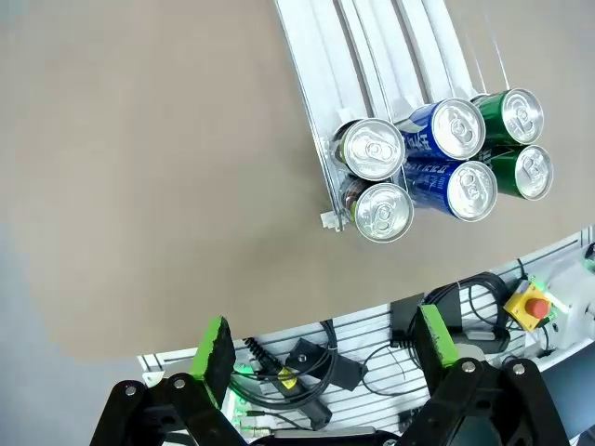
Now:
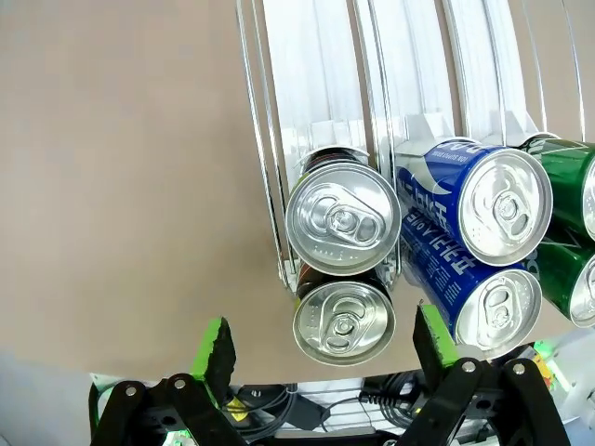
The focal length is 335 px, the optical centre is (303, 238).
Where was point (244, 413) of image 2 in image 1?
[294, 380]
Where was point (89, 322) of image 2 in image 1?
[163, 299]
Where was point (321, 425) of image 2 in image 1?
[361, 382]
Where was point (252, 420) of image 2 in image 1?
[301, 386]
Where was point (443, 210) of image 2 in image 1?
[425, 137]
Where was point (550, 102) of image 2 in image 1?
[489, 76]
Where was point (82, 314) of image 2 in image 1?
[156, 292]
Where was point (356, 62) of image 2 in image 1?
[354, 71]
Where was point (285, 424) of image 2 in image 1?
[330, 385]
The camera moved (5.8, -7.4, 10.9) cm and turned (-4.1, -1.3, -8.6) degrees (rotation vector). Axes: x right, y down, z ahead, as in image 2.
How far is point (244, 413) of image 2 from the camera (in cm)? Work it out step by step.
In image 1: (294, 380)
Lens distortion: too large to triangulate
Estimated depth ≈ 51.0 cm
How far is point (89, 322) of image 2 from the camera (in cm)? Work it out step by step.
In image 1: (163, 299)
Lens distortion: too large to triangulate
Estimated depth ≈ 32.6 cm
